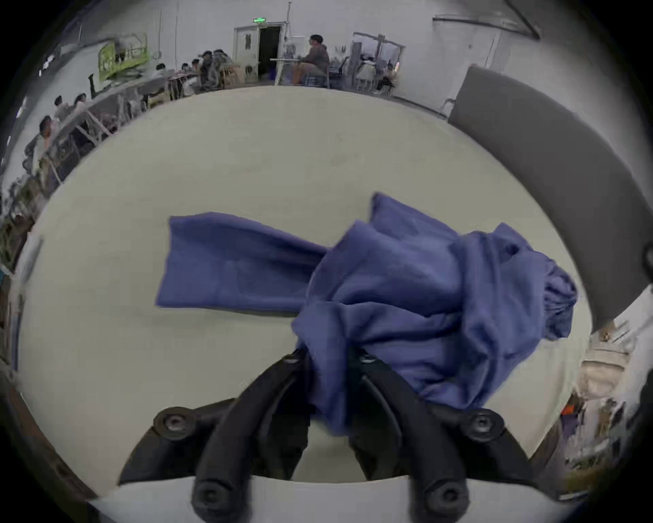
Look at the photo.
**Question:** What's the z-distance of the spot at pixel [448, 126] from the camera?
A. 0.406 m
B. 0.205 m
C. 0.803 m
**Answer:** C

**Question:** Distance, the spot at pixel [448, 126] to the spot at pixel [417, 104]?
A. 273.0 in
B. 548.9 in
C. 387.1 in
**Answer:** A

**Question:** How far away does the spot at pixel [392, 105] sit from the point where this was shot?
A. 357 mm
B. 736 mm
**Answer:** B

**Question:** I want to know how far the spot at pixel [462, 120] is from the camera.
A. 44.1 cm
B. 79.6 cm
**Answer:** B

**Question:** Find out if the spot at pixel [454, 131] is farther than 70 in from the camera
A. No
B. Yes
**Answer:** A

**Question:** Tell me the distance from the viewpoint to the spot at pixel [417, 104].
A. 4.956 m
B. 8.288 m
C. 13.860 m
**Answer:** A

